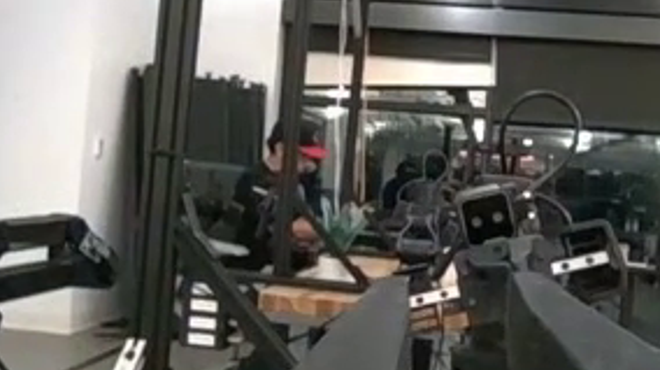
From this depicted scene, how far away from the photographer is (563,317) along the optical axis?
0.09m

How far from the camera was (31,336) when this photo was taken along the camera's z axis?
4.52m

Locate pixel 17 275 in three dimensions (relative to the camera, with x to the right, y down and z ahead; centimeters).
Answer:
(-37.3, 10.9, 94.7)

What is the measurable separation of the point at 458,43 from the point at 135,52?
80.65 inches

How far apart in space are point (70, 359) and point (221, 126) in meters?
1.49

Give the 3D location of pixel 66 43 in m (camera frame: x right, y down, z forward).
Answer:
(-1.507, -0.818, 4.519)

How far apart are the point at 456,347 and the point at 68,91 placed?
415.3 centimetres

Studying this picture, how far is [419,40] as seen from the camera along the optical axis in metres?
4.77

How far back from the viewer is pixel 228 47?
178.19 inches

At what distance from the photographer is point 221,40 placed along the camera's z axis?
453.0 cm

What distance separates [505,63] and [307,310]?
3.23m

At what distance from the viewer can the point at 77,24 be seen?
451.4 cm

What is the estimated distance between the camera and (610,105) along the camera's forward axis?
14.845ft

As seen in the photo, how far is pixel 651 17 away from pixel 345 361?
497.5 centimetres

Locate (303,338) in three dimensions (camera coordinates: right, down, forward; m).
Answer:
(-0.061, 0.374, 1.867)

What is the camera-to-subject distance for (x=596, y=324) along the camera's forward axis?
8.7cm

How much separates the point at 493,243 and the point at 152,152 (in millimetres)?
379

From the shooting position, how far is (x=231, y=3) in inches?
178.61
